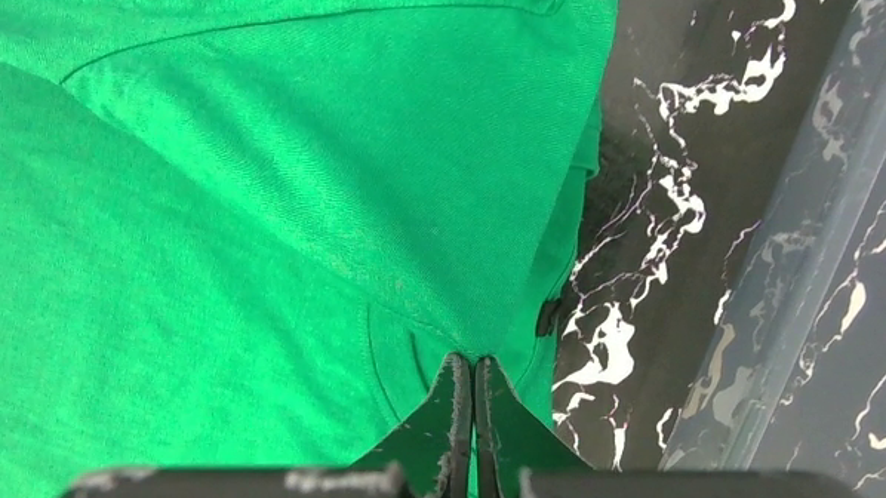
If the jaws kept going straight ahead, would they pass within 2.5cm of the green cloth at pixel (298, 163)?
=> no
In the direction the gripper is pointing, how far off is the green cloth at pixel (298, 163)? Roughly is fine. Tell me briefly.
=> Close to 9cm.
